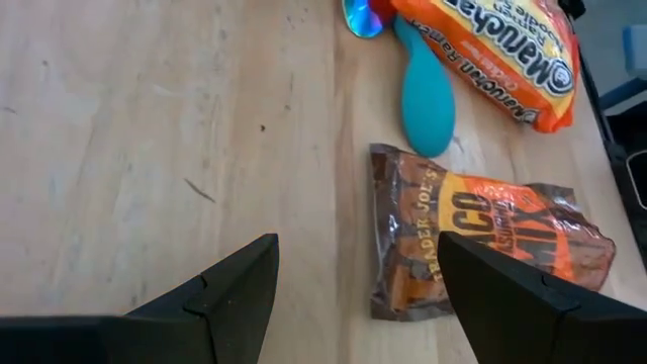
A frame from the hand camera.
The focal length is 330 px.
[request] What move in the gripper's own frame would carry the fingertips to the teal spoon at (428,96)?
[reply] 1.7 inches right, 1.6 inches up and 3.2 inches forward
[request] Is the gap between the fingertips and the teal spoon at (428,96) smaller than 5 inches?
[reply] yep
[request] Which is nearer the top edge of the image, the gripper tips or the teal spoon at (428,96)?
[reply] the teal spoon at (428,96)
